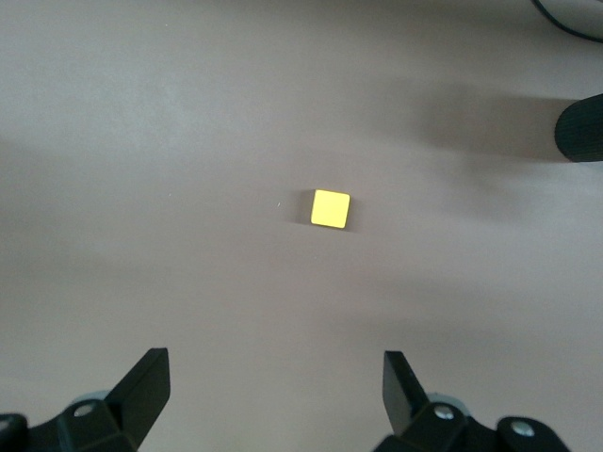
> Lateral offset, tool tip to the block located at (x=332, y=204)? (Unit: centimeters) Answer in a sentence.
The arm's lateral step to align the jaws with the block located at (x=332, y=204) is 5.5 centimetres to the right.
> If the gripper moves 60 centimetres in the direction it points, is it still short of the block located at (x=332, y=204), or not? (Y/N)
N
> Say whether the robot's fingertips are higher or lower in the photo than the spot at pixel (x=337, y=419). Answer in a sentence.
In the photo, the robot's fingertips appear higher than the spot at pixel (x=337, y=419).
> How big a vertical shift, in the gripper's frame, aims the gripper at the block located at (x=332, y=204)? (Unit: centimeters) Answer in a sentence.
In tool coordinates, the vertical delta from the gripper's pointing axis to the block located at (x=332, y=204) is 5.0 centimetres up.
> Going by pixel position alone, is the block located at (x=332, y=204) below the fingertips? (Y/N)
N.
